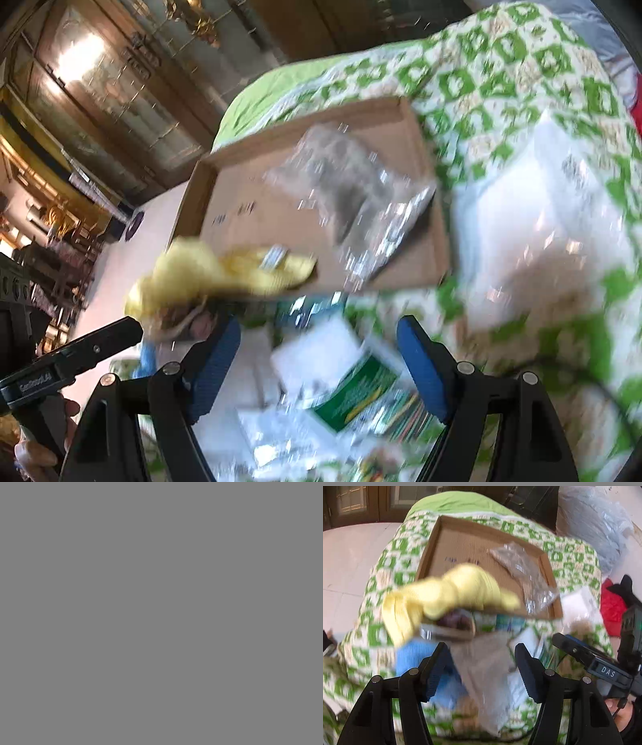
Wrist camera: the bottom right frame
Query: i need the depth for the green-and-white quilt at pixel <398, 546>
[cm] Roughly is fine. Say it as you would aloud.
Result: twenty-three centimetres
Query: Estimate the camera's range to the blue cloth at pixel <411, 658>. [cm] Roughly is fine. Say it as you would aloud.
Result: thirteen centimetres
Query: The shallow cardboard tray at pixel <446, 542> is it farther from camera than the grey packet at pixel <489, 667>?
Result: yes
